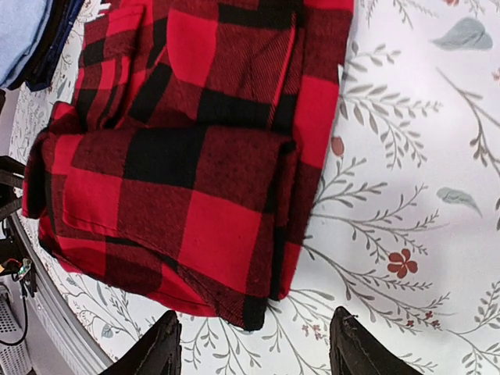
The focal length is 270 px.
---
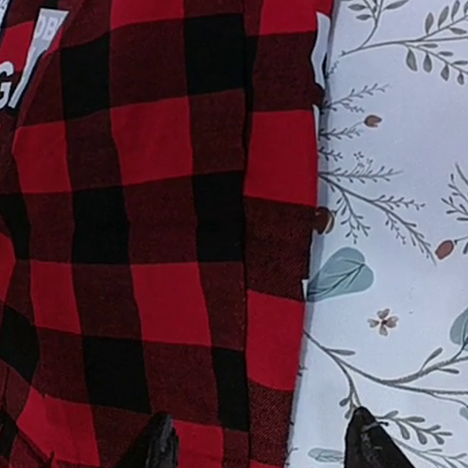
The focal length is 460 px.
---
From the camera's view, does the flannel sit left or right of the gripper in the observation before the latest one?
left
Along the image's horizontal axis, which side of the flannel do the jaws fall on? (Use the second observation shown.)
right
